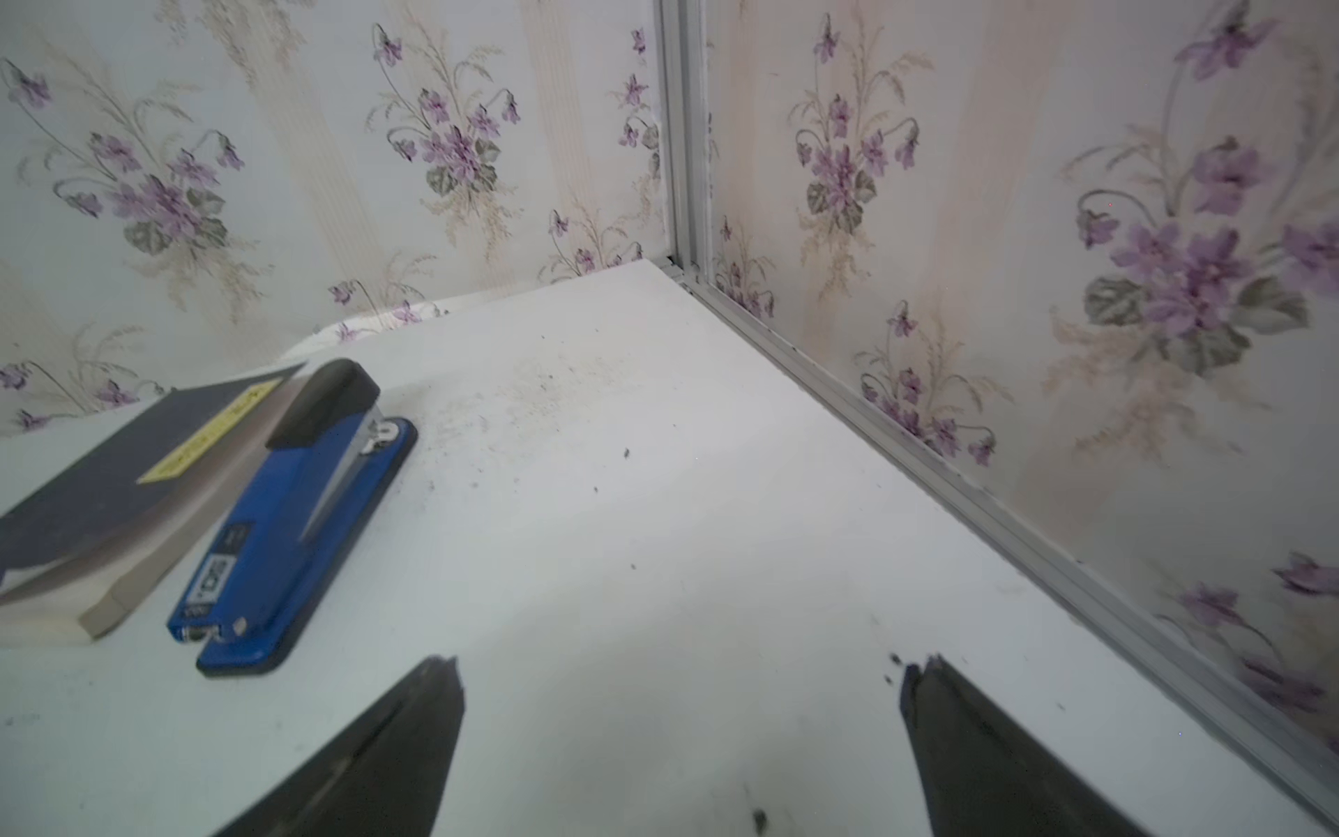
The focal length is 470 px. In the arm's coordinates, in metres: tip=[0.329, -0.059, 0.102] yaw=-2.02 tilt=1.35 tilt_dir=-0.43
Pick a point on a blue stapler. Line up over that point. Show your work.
Blue stapler: pixel (290, 523)
Where the gripper would land: (695, 824)
Gap right in the picture ≈ -0.197 m
Gap up in the picture ≈ 0.106 m
Picture right, in the arm's axes = (cos(yaw), sin(yaw)) = (cos(-2.02), sin(-2.02)) = (-0.434, -0.901)
Picture up, in the arm's axes = (-sin(yaw), cos(yaw)) = (0.901, -0.434)
Move = gap right × picture right + gap up × picture up = -0.197 × (-0.434, -0.901) + 0.106 × (0.901, -0.434) = (0.181, 0.131) m
Goal = tip + move = (0.329, -0.059) + (0.181, 0.131) = (0.510, 0.072) m
Distance to move = √(0.181² + 0.131²) = 0.223 m
Lined up already (within 0.02 m)? 0.223 ≥ 0.02, so no
